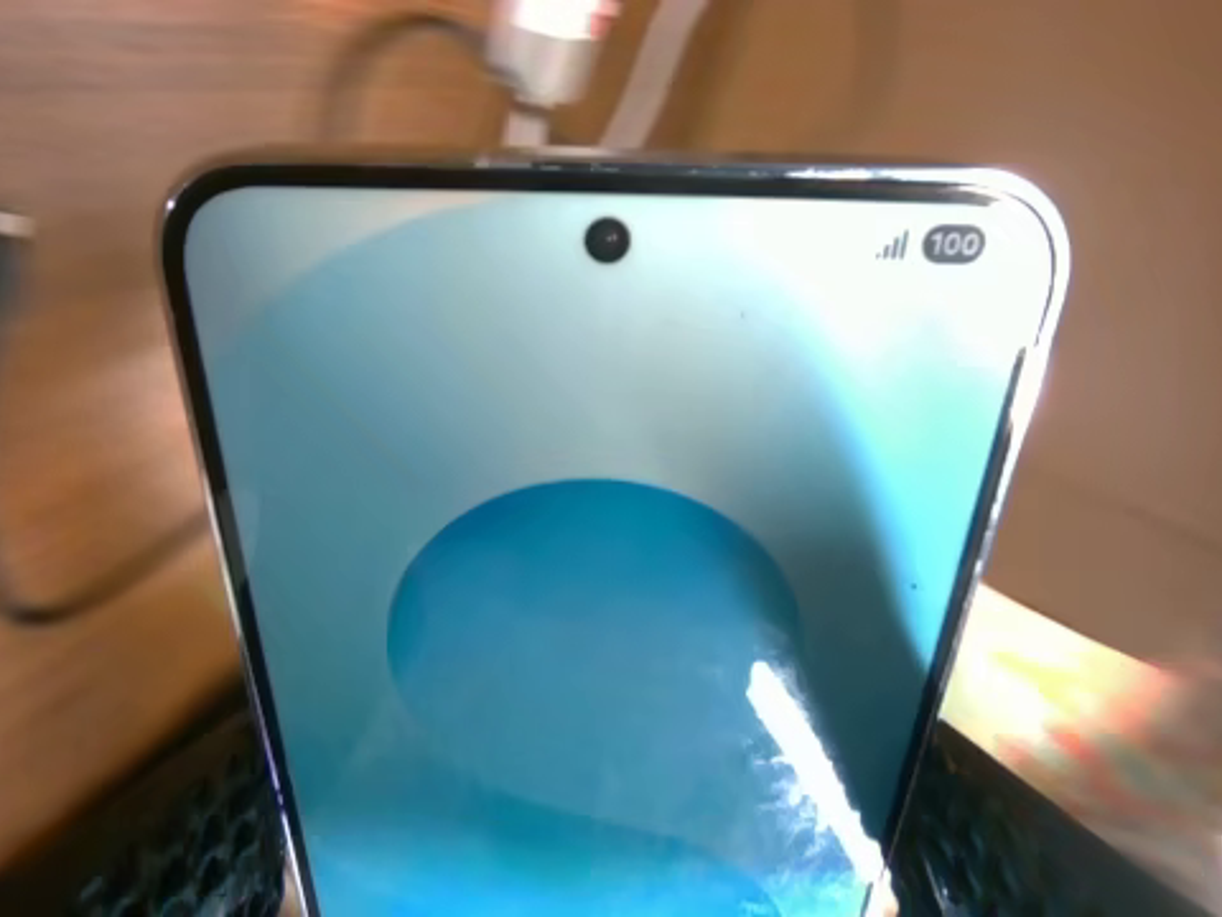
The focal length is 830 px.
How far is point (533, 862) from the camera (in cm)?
8.6
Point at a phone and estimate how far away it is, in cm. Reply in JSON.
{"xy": [609, 398], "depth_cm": 6.6}
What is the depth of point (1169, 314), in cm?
65.9
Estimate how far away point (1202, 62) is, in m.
0.593
